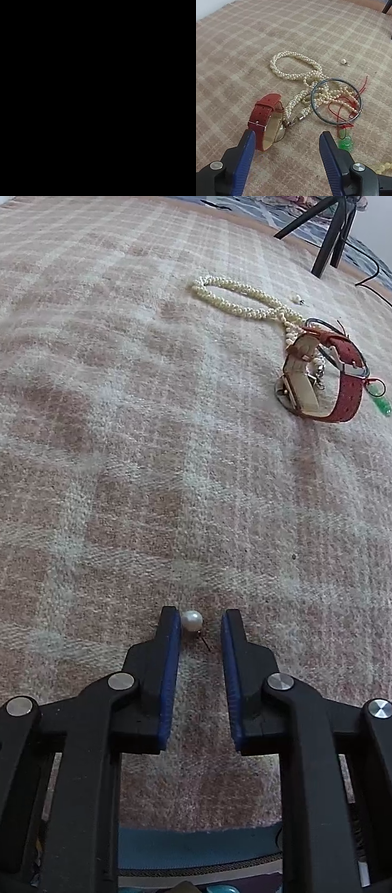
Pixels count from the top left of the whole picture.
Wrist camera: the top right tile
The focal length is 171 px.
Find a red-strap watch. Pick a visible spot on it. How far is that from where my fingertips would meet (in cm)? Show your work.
Where the fingertips would meet: at (286, 135), depth ≈ 12.9 cm
Red-strap watch: at (267, 120), depth ≈ 15.8 cm
Ahead = object depth - fingertip depth = 15.8 - 12.9 = 2.9 cm
Right of the fingertips ≈ -1.8 cm
Down from the fingertips ≈ -0.6 cm
Straight-line distance = sqrt(ahead^2 + right^2 + down^2) = sqrt(2.9^2 + (-1.8)^2 + (-0.6)^2) = 3.5 cm
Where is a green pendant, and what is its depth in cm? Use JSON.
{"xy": [346, 142], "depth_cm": 17.7}
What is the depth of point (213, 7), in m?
0.461
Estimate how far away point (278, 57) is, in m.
0.286
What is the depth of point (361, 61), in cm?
26.5
